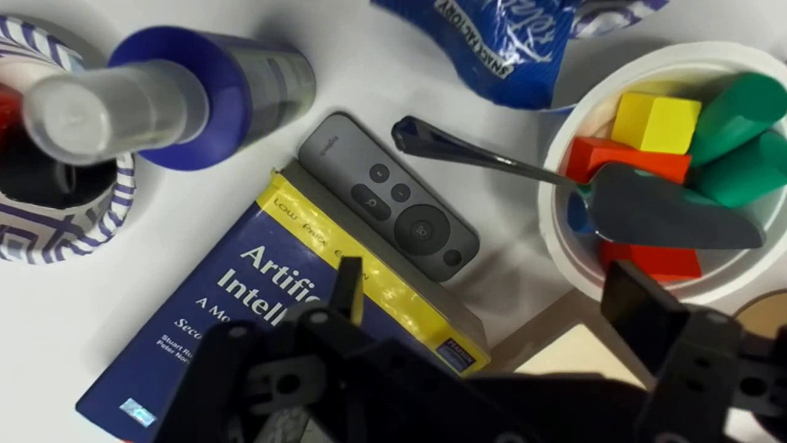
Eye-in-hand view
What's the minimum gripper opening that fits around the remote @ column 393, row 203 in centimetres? 4.6 cm.
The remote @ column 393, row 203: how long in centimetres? 13.9 cm.
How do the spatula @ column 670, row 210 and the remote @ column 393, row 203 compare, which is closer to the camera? The spatula.
